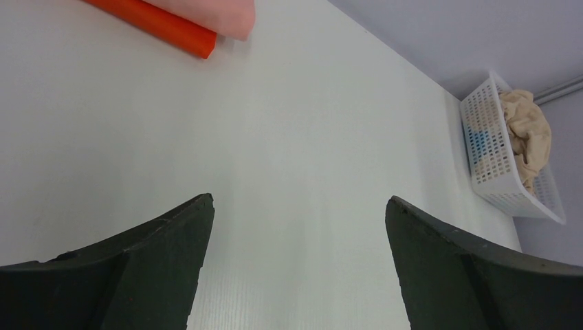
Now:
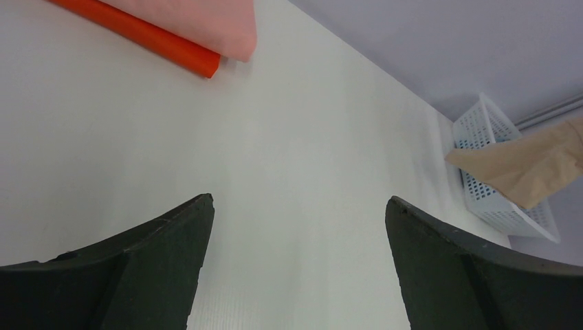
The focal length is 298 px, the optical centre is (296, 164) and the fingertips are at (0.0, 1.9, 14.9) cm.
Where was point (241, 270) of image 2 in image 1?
[244, 261]
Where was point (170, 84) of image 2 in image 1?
[164, 66]
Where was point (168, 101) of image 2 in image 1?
[162, 84]
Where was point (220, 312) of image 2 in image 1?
[222, 303]
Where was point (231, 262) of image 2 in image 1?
[233, 253]
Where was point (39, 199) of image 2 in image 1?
[32, 192]
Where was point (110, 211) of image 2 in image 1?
[110, 202]
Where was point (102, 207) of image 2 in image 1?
[100, 199]
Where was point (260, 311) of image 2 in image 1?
[264, 301]
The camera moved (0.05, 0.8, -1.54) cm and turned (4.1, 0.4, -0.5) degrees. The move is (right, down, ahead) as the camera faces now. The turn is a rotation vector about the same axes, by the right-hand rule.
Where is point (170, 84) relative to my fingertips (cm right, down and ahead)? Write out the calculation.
Match in image 1: (164, 66)
Lens distortion: small
Without the rotation = (164, 66) rotated by (-4.1, -0.4, 0.5) degrees = (165, 88)
Shift in x = 165 - 170 = -5 px, too small to triangulate
Depth ~ 33.9 cm
Right of the camera ~ -14.4 cm
Down from the camera ~ -9.3 cm
From the fingertips = (right, down, depth) - fingertips = (-14.4, -9.3, 33.9) - (0.0, 1.9, 14.9) = (-14.4, -11.2, 19.0) cm
Would the fingertips close on that exact spot? no
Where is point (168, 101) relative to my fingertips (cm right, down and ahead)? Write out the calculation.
Match in image 1: (162, 84)
Lens distortion: small
Without the rotation = (162, 84) rotated by (-4.1, -0.4, 0.5) degrees = (162, 105)
Shift in x = 162 - 168 = -6 px, too small to triangulate
Depth ~ 32.9 cm
Right of the camera ~ -14.3 cm
Down from the camera ~ -7.1 cm
From the fingertips = (right, down, depth) - fingertips = (-14.3, -7.1, 32.9) - (0.0, 1.9, 14.9) = (-14.3, -9.0, 18.0) cm
Would the fingertips close on that exact spot? no
